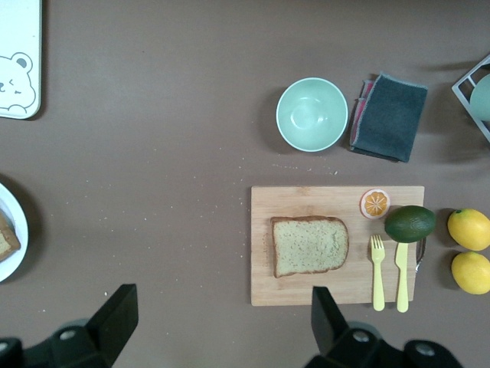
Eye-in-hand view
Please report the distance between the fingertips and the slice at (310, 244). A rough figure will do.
41 cm
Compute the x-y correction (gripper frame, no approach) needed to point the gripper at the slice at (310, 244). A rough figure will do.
13 cm to the right; 9 cm down
